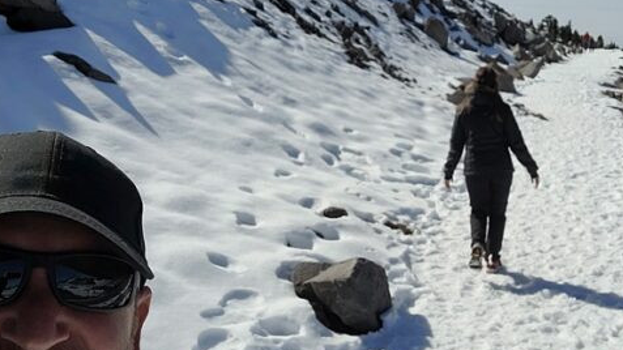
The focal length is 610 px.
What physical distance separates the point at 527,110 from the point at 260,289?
1478 centimetres

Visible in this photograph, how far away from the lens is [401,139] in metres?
13.0

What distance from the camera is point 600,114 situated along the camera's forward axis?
60.0 feet

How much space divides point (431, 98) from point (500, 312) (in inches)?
501

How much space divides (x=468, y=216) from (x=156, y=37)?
724 cm

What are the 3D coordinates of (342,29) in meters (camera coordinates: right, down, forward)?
(1.15, -5.04, 21.25)

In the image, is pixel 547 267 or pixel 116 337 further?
pixel 547 267

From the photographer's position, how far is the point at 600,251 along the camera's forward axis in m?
7.73

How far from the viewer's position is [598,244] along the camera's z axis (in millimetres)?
7964

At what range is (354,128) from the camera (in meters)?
12.7

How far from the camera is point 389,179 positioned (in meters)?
10.5

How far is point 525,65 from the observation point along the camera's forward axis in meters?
29.0

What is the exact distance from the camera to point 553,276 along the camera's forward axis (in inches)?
278

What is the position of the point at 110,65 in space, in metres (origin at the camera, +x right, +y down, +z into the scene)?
(-3.22, -1.78, 10.58)

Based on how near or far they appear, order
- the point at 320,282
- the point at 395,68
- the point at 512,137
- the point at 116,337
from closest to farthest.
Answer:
the point at 116,337 < the point at 320,282 < the point at 512,137 < the point at 395,68

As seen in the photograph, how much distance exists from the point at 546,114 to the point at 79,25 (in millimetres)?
13493

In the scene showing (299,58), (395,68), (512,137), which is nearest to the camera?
(512,137)

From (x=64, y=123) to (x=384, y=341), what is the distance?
5119 mm

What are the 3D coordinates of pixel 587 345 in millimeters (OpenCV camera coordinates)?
(2633, 1633, 5483)

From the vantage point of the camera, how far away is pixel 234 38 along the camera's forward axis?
582 inches

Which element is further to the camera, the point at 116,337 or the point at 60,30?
the point at 60,30

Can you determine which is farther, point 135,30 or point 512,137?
point 135,30

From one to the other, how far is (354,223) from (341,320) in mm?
2552
